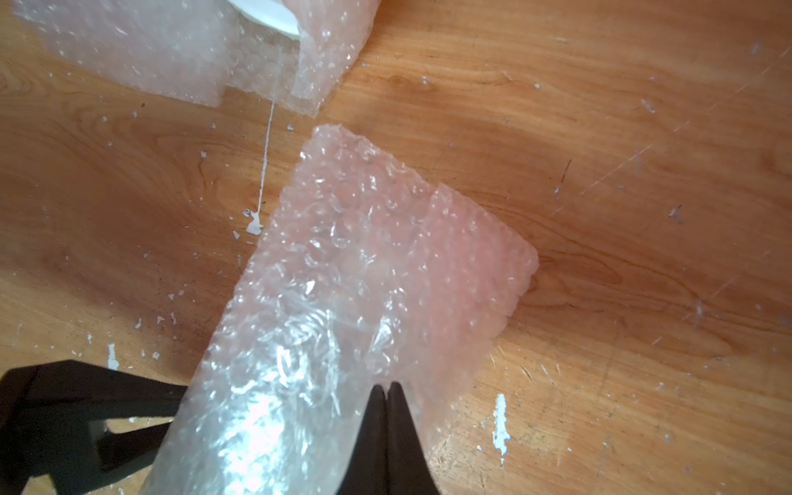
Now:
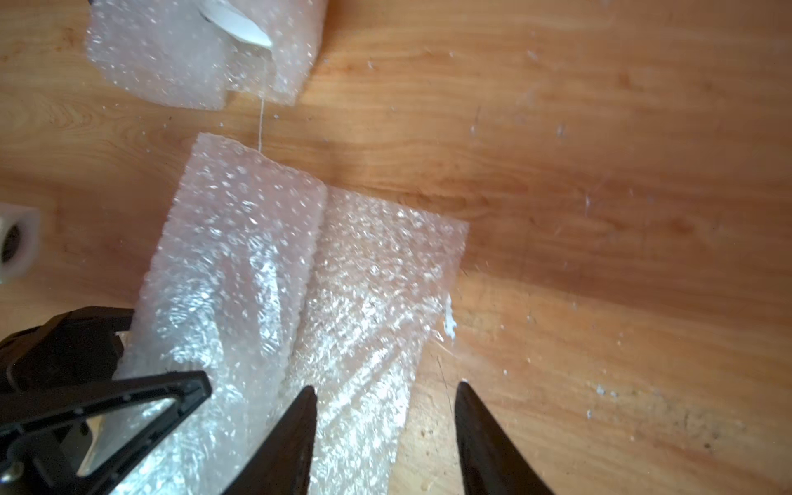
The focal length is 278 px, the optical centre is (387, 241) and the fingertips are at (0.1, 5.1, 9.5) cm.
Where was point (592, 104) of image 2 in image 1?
[721, 185]
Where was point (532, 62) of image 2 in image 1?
[647, 115]
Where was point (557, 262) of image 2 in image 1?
[650, 380]
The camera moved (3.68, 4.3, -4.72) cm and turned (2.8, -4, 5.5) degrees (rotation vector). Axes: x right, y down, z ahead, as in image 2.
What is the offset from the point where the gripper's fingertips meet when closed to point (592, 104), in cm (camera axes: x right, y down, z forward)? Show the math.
In image 1: (721, 185)
Lens distortion: small
Without the rotation = (721, 185) rotated by (-2.8, 4, -5.5) degrees = (761, 159)
Disparity in x = 761 - 592 = 169 px
Pixels from centre = 761 - 387 = 374 px
Depth = (focal length × move right - pixels from centre × move ahead) / disparity = (278 × 3.68 - 374 × (-4.72)) / 169 = (1023.04 - (-1765.28)) / 169 = 2788.32 / 169 = 16.5 cm
Right of the camera ≈ 12.2 cm
Down from the camera ≈ -7.6 cm
From the fingertips = (right, down, depth) - fingertips = (12.2, -7.6, 16.5) - (0.1, 5.1, 9.5) = (12.1, -12.7, 7.0) cm
Between the fingers? no
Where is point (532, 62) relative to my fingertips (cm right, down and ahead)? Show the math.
In image 1: (647, 115)
Lens distortion: small
Without the rotation = (647, 115) rotated by (-2.8, 4, -5.5) degrees = (665, 97)
Disparity in x = 665 - 532 = 133 px
Pixels from centre = 665 - 387 = 278 px
Depth = (focal length × move right - pixels from centre × move ahead) / disparity = (278 × 3.68 - 278 × (-4.72)) / 133 = (1023.04 - (-1312.16)) / 133 = 2335.2 / 133 = 17.6 cm
Right of the camera ≈ 9.3 cm
Down from the camera ≈ -10.7 cm
From the fingertips = (right, down, depth) - fingertips = (9.3, -10.7, 17.6) - (0.1, 5.1, 9.5) = (9.2, -15.8, 8.1) cm
Between the fingers? no
